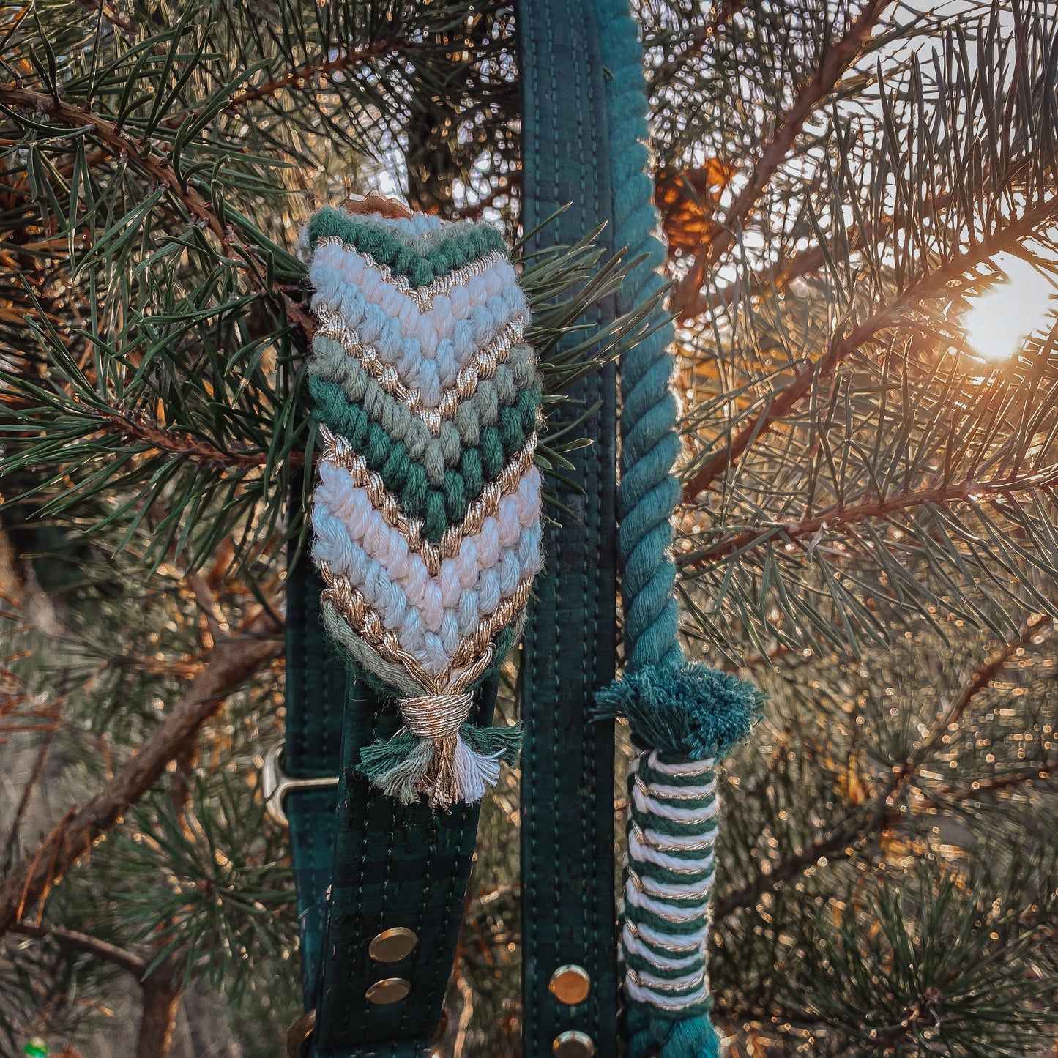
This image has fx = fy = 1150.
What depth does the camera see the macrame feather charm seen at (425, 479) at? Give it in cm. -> Roughly 22.3 centimetres from the viewpoint.
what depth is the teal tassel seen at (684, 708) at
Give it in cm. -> Depth: 24.7 centimetres.
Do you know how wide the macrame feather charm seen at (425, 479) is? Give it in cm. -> Just about 4.3 centimetres.
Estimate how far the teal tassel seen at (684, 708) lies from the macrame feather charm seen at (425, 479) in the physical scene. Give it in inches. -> Roughly 3.0 inches.
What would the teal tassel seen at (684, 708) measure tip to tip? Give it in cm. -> That's around 3.6 centimetres.
